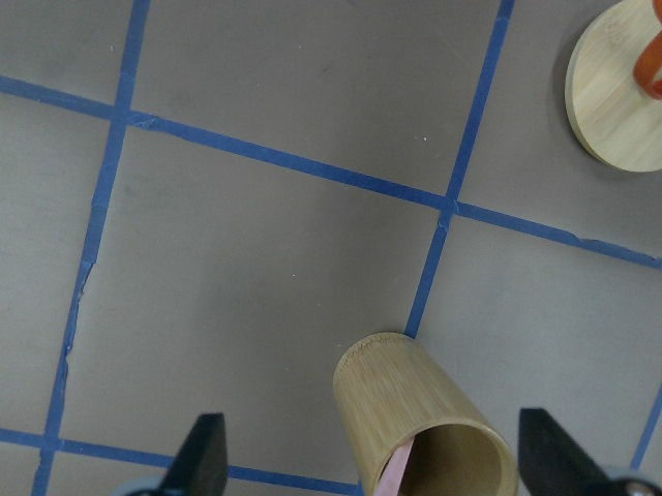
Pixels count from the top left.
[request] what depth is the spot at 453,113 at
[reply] 344 millimetres
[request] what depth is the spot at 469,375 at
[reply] 382 millimetres
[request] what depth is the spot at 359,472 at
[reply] 277 millimetres
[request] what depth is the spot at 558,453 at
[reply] 120 millimetres
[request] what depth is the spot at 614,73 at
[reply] 344 millimetres
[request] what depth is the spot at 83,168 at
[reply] 315 millimetres
